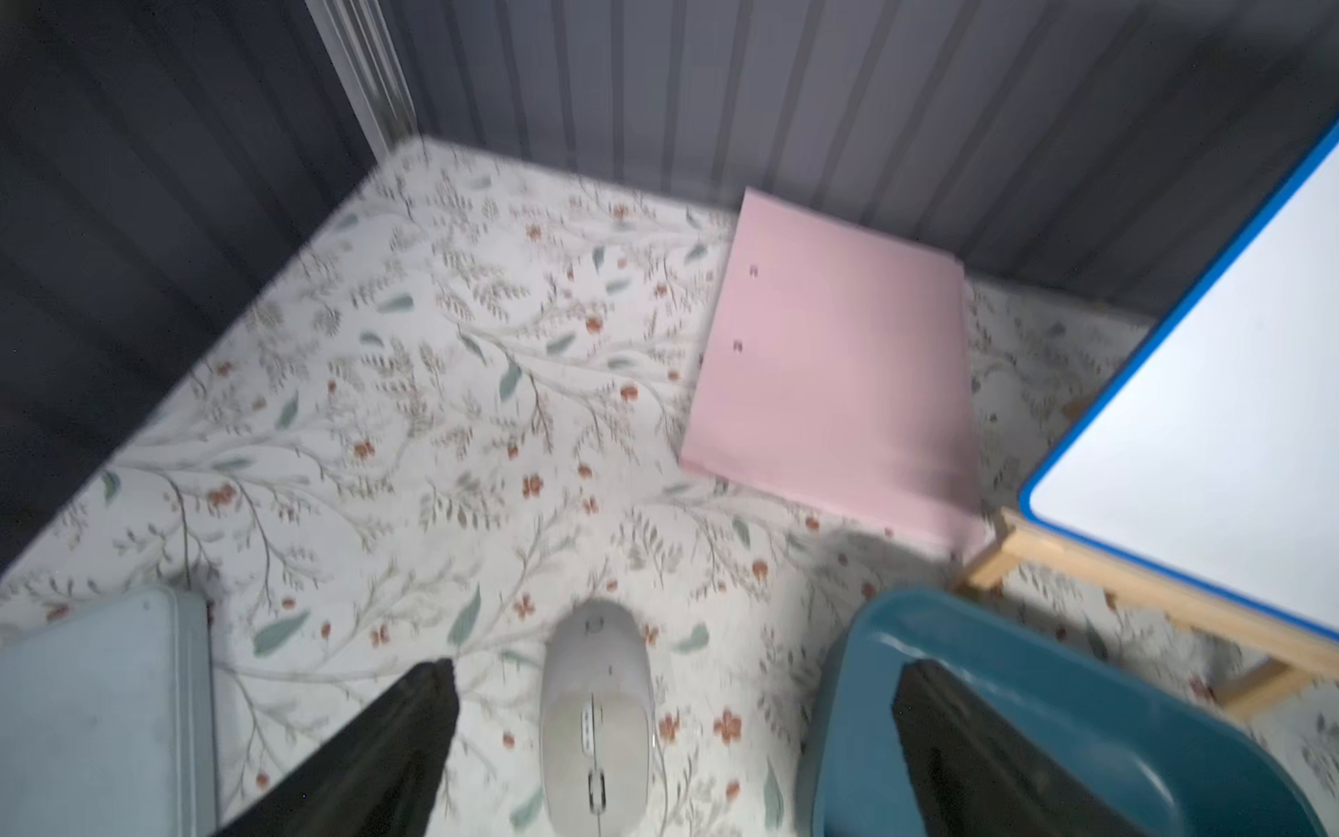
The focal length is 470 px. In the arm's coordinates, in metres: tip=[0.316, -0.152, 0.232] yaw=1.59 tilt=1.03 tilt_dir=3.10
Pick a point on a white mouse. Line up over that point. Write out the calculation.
White mouse: at (597, 707)
Going straight down, the gripper lands at: (635, 713)
Offset right in the picture ≈ -0.021 m
Offset up in the picture ≈ 0.002 m
Picture right, in the arm's axes = (cos(yaw), sin(yaw)) = (cos(1.59), sin(1.59)) = (-0.019, 1.000)
Picture up, in the arm's axes = (-sin(yaw), cos(yaw)) = (-1.000, -0.019)
Move = offset right * picture right + offset up * picture up = -0.021 * (-0.019, 1.000) + 0.002 * (-1.000, -0.019) = (-0.002, -0.021) m
Goal = tip + move = (0.316, -0.152) + (-0.002, -0.021) = (0.314, -0.173) m
Distance to move = sqrt((-0.002)^2 + (-0.021)^2) = 0.021 m
Already lined up (within 0.02 m)? 0.021 >= 0.02, so no
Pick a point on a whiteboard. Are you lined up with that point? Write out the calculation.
Whiteboard: at (1192, 475)
Going straight down, the gripper lands at: (635, 713)
Offset right in the picture ≈ 0.278 m
Offset up in the picture ≈ 0.096 m
Picture right, in the arm's axes = (cos(yaw), sin(yaw)) = (cos(1.59), sin(1.59)) = (-0.019, 1.000)
Picture up, in the arm's axes = (-sin(yaw), cos(yaw)) = (-1.000, -0.019)
Move = offset right * picture right + offset up * picture up = 0.278 * (-0.019, 1.000) + 0.096 * (-1.000, -0.019) = (-0.101, 0.276) m
Goal = tip + move = (0.316, -0.152) + (-0.101, 0.276) = (0.215, 0.124) m
Distance to move = sqrt((-0.101)^2 + 0.276^2) = 0.294 m
Lined up (within 0.02 m)? 0.294 >= 0.02, so no
